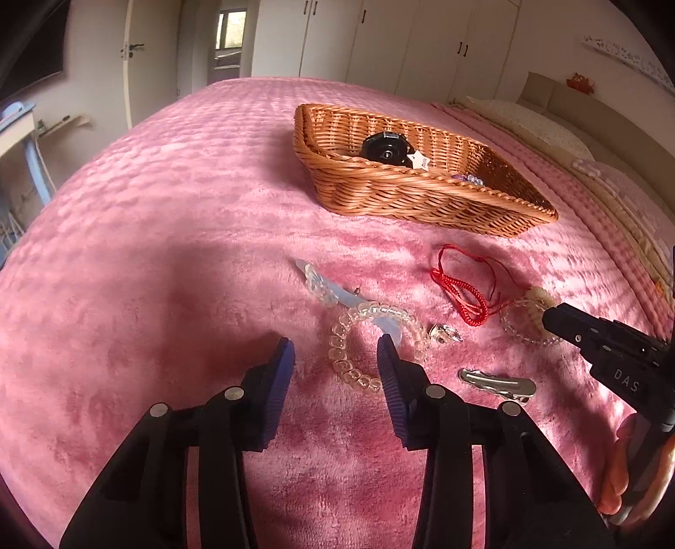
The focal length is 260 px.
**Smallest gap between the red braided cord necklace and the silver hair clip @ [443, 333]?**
approx. 0.013 metres

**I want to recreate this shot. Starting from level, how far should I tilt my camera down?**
approx. 47°

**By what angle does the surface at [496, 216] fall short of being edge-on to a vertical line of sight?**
approx. 34°

